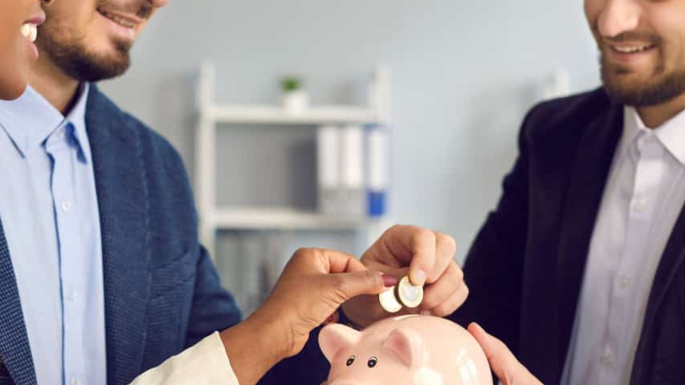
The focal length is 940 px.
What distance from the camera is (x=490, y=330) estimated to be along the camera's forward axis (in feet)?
5.80

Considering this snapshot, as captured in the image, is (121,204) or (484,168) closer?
(121,204)

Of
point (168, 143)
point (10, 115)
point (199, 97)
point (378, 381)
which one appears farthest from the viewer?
point (199, 97)

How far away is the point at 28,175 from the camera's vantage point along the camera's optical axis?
1545 millimetres

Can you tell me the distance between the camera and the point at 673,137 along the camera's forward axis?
1620mm

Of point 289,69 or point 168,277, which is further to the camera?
point 289,69

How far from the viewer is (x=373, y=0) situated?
4416 millimetres

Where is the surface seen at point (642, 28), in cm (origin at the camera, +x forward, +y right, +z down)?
(163, 51, -28)

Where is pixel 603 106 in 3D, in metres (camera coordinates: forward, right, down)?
(1.83, 0.50, -0.17)

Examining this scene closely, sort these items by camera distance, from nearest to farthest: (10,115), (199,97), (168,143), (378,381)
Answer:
(378,381) < (10,115) < (168,143) < (199,97)

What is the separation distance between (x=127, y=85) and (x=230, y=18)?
1.84 ft

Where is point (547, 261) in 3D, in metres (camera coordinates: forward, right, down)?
(1.67, 0.36, 0.12)

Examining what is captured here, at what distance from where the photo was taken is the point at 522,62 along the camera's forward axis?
444cm

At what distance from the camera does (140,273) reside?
1.57 meters

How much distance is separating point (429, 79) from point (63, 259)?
3.10 metres

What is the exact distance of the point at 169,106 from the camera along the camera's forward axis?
4.28 m

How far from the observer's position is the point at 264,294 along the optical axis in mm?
4043

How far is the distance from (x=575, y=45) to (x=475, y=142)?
66 centimetres

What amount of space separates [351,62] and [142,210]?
286cm

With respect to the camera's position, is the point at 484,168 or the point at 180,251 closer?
the point at 180,251

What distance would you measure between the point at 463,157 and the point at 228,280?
1228 millimetres

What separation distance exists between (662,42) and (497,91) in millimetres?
2814

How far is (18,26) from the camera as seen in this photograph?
1.00 m
